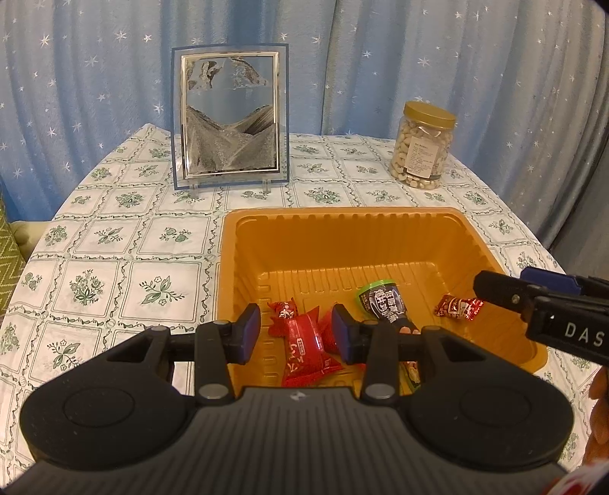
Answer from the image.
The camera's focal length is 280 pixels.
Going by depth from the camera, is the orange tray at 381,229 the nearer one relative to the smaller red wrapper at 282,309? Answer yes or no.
No.
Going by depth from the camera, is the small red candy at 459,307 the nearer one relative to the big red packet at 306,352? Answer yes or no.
No.
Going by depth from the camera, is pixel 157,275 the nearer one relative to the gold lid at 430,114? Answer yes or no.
Yes.
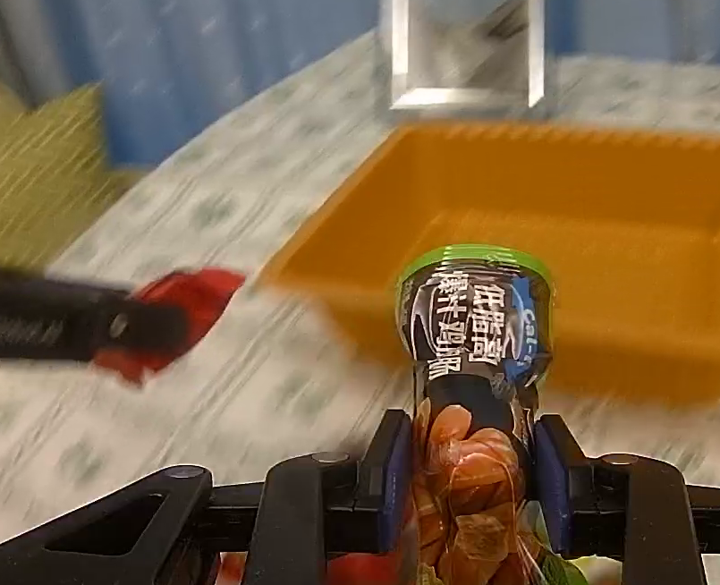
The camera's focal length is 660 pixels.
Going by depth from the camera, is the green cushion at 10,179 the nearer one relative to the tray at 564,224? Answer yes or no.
No.
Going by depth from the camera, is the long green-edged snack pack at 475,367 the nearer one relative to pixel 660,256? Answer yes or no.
Yes.
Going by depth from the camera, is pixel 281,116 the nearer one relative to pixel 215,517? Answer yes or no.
No.
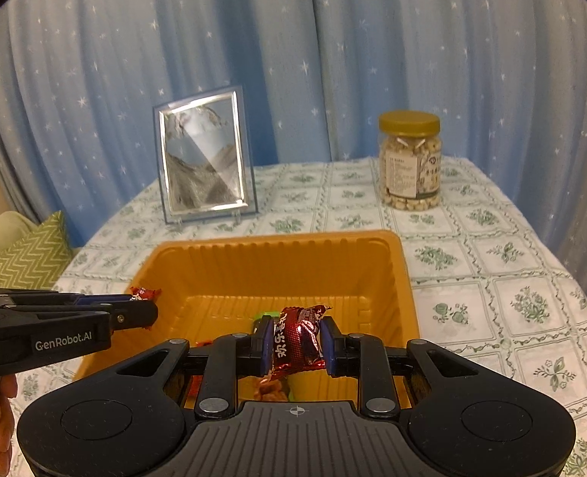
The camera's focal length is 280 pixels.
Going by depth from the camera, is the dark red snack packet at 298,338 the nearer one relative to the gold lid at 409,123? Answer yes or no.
Yes.
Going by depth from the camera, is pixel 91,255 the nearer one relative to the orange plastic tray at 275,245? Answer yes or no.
No.
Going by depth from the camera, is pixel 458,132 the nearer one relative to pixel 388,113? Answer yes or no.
No.
